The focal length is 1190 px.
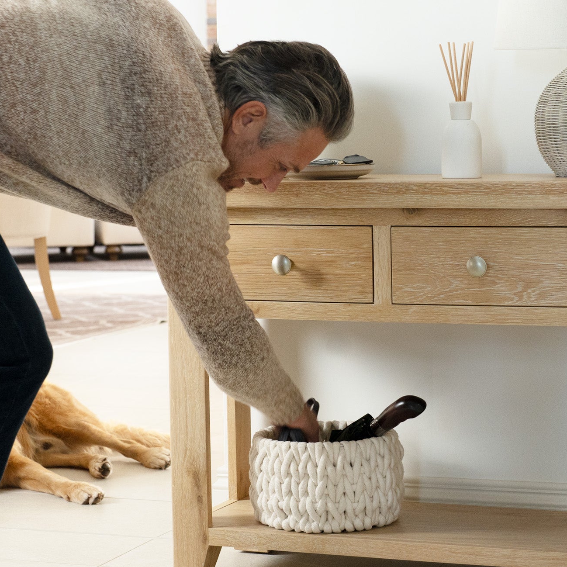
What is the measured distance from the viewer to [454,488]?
2.40 m

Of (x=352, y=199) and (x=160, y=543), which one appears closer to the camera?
(x=352, y=199)

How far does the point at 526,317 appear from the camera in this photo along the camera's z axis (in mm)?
1965

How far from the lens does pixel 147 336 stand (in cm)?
527

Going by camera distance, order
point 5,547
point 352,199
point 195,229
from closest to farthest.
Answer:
point 195,229
point 352,199
point 5,547

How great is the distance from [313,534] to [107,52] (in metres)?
0.95

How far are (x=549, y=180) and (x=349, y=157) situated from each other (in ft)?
1.24

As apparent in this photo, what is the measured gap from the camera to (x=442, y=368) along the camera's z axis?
7.87ft

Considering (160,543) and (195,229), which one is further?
(160,543)

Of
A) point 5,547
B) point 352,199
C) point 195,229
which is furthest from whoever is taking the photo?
point 5,547

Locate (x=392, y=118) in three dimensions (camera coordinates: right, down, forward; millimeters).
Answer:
(220, -335, 2395)

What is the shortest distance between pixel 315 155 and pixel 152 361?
9.63ft

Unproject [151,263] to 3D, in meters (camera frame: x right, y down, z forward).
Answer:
(-0.97, -0.15, 8.72)

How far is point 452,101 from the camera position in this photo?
2331 mm

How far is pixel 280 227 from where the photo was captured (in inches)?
82.7

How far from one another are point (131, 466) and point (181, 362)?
106cm

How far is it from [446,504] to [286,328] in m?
0.49

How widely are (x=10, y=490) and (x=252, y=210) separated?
3.82ft

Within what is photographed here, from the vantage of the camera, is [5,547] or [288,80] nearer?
[288,80]

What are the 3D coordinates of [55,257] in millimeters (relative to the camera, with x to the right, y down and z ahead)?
(-1734, -201, 9004)

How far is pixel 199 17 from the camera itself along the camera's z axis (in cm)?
963

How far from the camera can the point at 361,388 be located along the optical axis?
8.04 ft

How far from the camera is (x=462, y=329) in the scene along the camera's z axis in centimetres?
238
